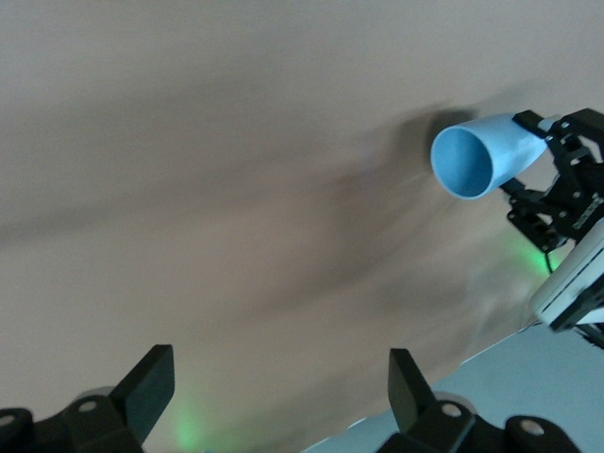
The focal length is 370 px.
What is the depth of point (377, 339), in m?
0.626
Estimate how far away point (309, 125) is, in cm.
33.6
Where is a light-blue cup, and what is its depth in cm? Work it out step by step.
Pixel: (477, 155)
Opposite edges: (467, 122), (504, 182)
Apparent size = √((504 − 467)² + (182 − 122)²) = 70 px
True size ≈ 7.1 cm
Distance = focal length × true size ÷ apparent size = 370 × 7.1 ÷ 70 = 37.5 cm
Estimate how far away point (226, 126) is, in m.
0.303
